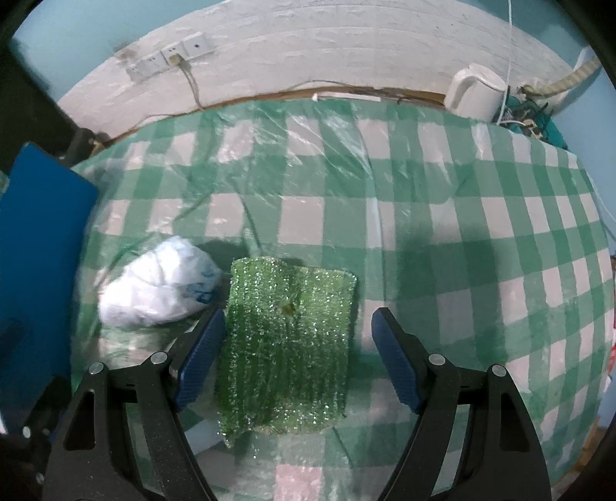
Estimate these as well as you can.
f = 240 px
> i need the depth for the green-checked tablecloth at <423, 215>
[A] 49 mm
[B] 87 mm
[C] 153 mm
C
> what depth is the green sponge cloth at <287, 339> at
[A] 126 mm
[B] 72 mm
A
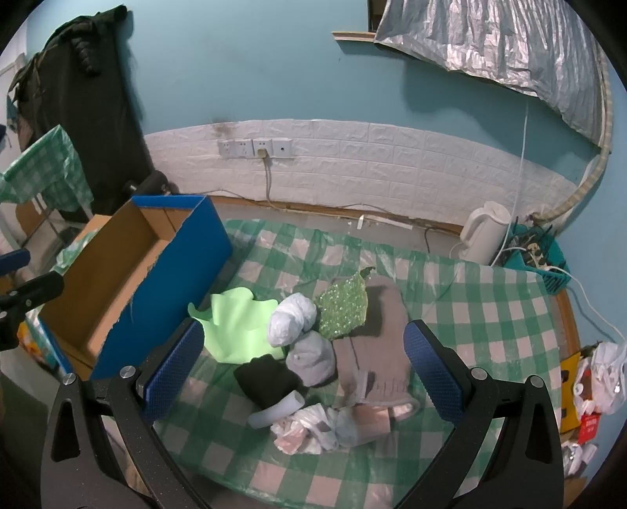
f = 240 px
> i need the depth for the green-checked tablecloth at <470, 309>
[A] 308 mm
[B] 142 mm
A
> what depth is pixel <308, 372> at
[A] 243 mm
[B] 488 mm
A
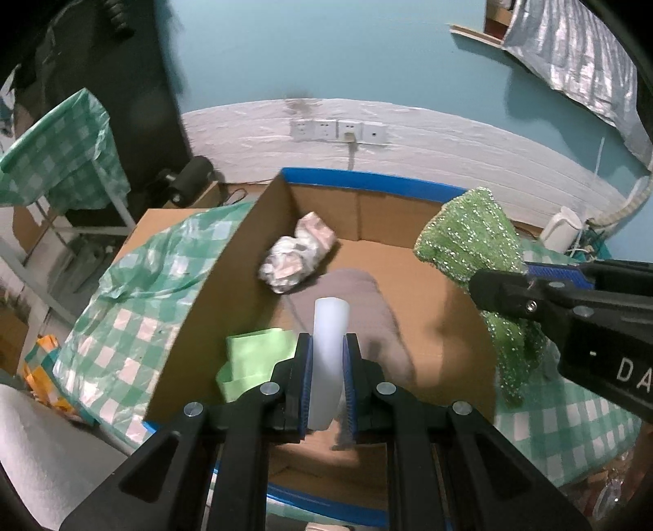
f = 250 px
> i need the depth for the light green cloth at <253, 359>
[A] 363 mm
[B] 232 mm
B
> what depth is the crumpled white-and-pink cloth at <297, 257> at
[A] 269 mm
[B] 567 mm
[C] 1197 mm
A
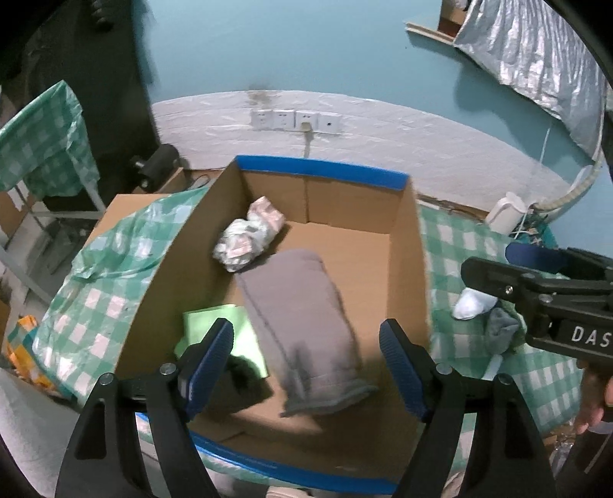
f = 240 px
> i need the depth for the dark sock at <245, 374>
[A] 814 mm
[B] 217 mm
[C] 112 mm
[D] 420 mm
B
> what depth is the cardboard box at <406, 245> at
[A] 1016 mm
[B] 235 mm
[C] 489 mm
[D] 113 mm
B
